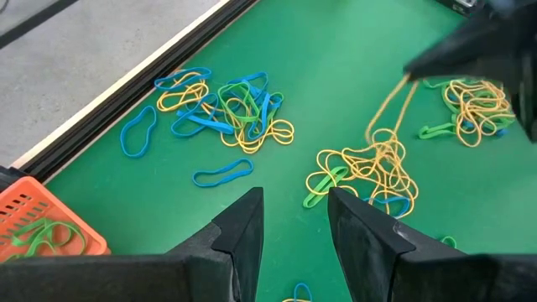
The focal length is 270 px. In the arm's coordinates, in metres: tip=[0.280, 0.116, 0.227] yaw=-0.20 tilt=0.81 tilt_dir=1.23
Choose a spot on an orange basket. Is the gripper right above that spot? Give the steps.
Orange basket: at (28, 204)
Where the gripper would land: (252, 255)
Offset right in the picture: about -0.233 m
Offset up in the picture: about 0.044 m
Picture right, in the arm's axes = (cos(yaw), sin(yaw)) = (cos(-0.20), sin(-0.20)) = (0.980, -0.199)
Picture up, in the arm's axes = (-sin(yaw), cos(yaw)) = (0.199, 0.980)
Move = offset right * picture right + offset up * picture up = -0.233 * (0.980, -0.199) + 0.044 * (0.199, 0.980) = (-0.220, 0.089) m
New position = tip + move = (0.280, 0.116) + (-0.220, 0.089) = (0.060, 0.205) m
Length of the move = sqrt((-0.220)^2 + 0.089^2) = 0.237 m
Lined up (within 0.02 m)? 0.237 >= 0.02, so no
